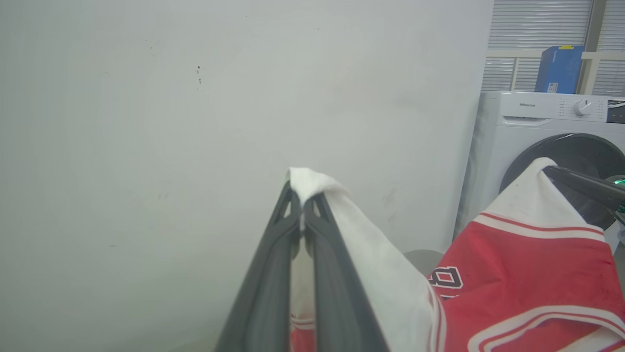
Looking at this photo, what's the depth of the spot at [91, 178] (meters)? Roughly 0.451 m from the viewpoint.
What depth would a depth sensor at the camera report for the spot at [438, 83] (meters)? Around 0.785 m.
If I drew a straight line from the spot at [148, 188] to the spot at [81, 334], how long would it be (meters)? About 0.359 m, straight-line.
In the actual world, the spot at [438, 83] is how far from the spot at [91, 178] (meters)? It comes to 0.967 m.
